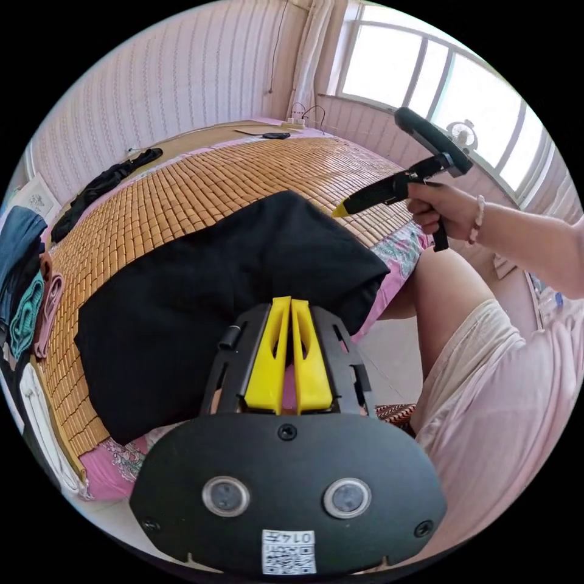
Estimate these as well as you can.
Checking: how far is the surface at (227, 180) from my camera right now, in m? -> 0.41
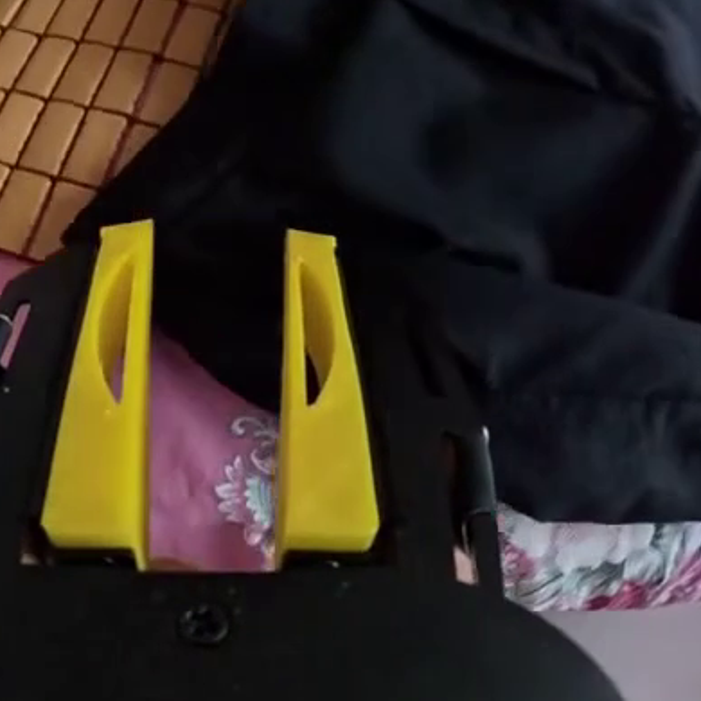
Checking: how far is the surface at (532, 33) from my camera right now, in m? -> 0.23
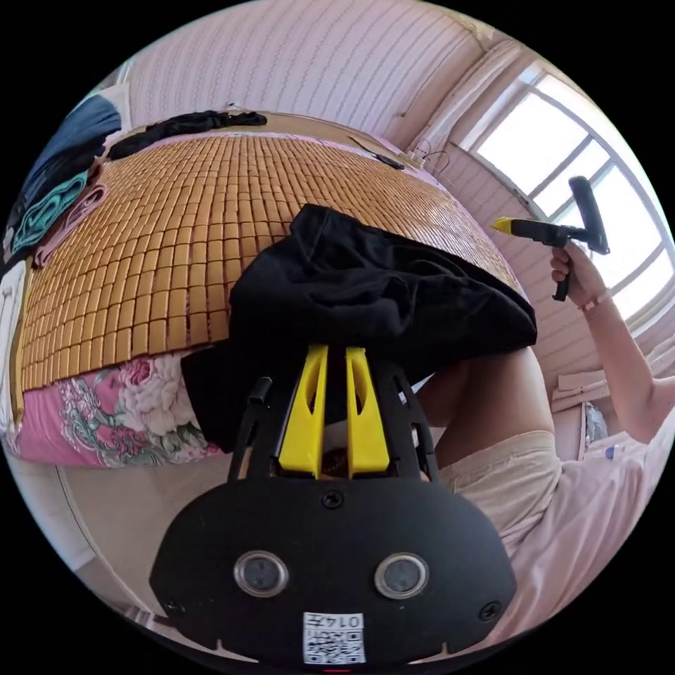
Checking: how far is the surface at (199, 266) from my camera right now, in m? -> 0.20
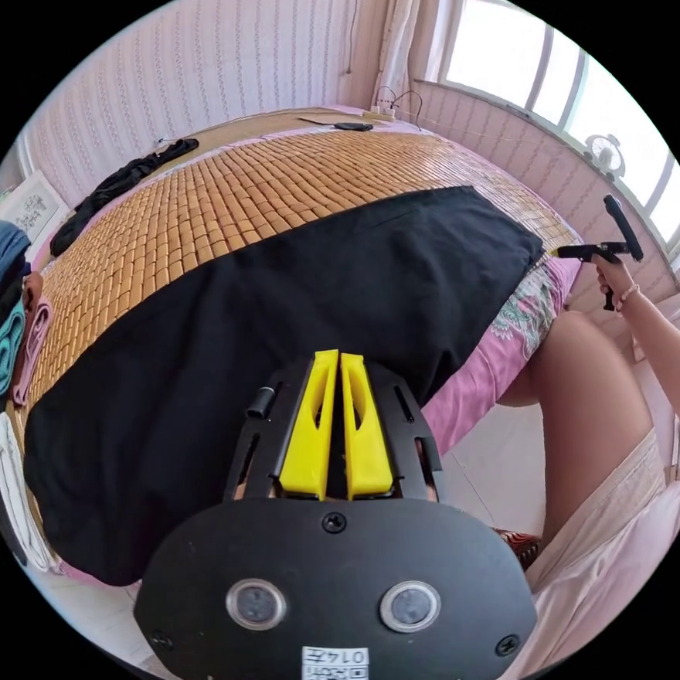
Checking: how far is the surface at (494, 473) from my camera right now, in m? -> 0.60
